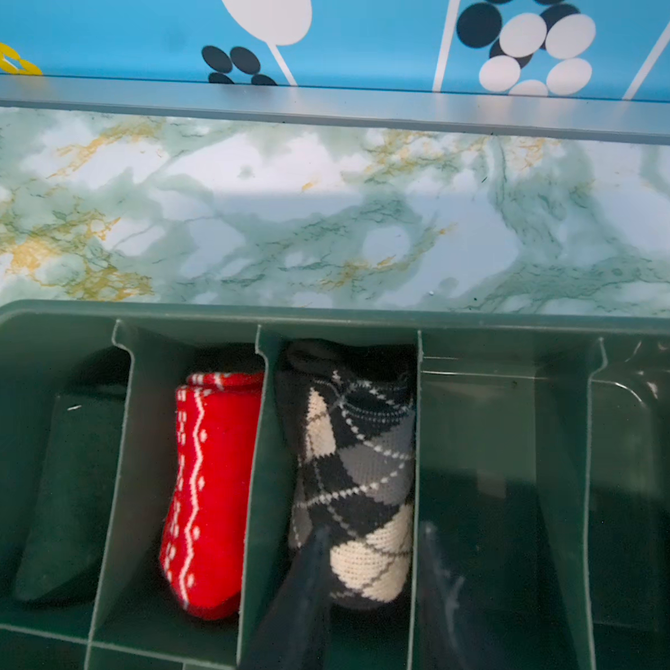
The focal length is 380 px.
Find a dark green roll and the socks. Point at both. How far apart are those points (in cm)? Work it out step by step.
Dark green roll: pixel (69, 499), depth: about 16.6 cm
Socks: pixel (357, 464), depth: about 14.1 cm
Difference across the image: about 13.0 cm
Depth difference = 16.6 - 14.1 = 2.5 cm
Distance = sqrt(difference across the image^2 + depth difference^2) = sqrt(13.0^2 + 2.5^2) = 13.2 cm
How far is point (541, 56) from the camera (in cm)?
22.2
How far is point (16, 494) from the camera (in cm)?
16.2
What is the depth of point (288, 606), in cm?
6.5
